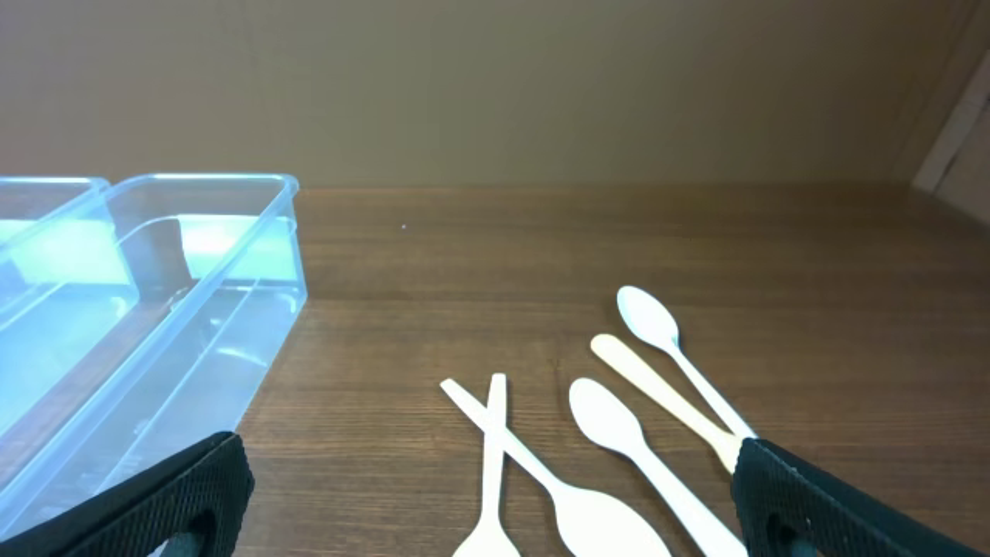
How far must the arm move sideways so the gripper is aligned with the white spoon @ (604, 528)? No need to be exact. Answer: 5 centimeters right
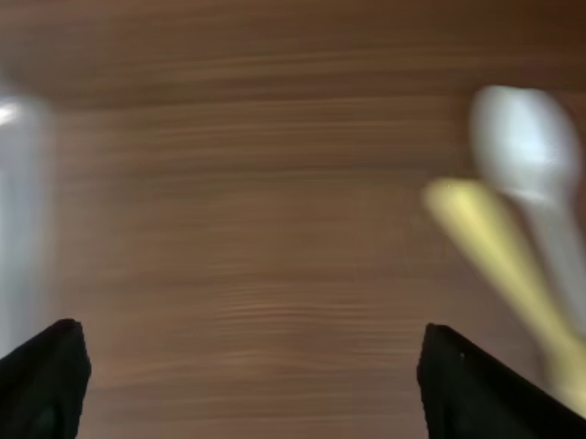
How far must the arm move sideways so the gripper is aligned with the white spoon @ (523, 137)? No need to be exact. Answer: 14 centimeters right
